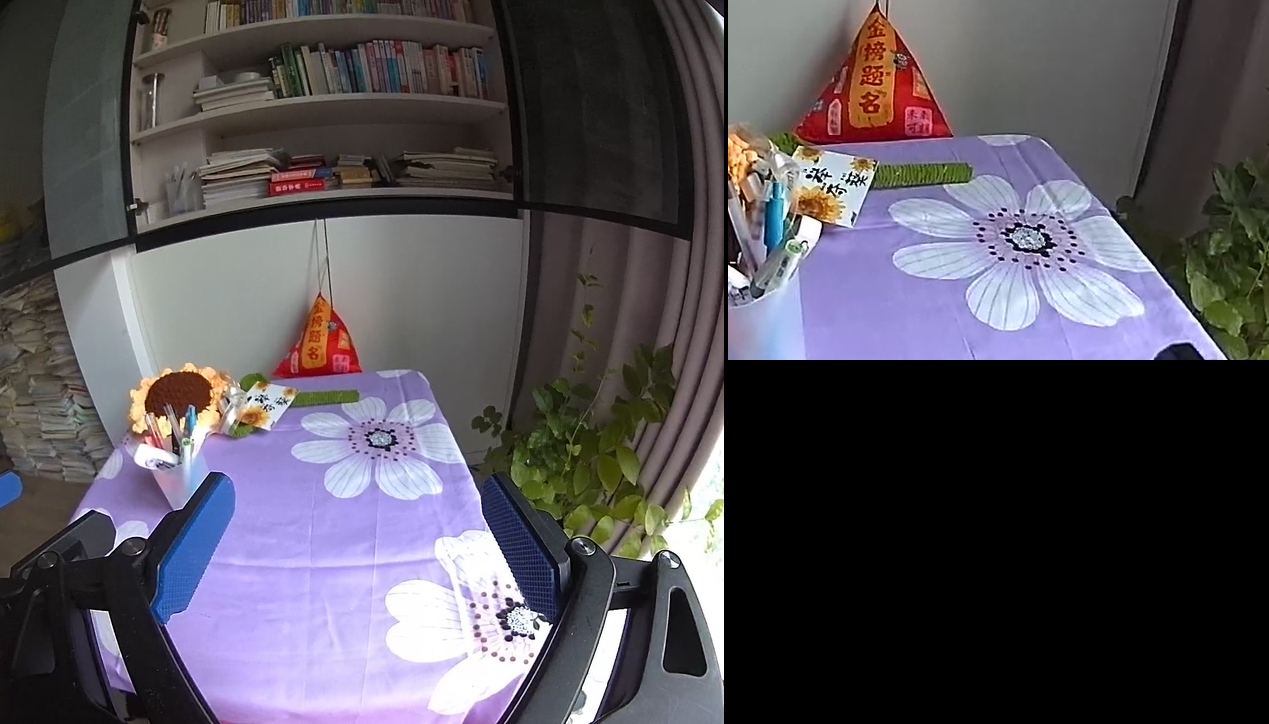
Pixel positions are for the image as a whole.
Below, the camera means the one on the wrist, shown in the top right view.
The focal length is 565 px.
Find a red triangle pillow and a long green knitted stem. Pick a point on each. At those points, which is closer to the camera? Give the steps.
Red triangle pillow: pixel (879, 89), depth ≈ 73.0 cm
Long green knitted stem: pixel (920, 176), depth ≈ 60.6 cm
Comparison: 60.6 < 73.0
Closer to the camera: long green knitted stem
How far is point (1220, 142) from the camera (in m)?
0.932
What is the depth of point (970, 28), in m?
0.862
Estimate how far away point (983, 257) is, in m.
0.515
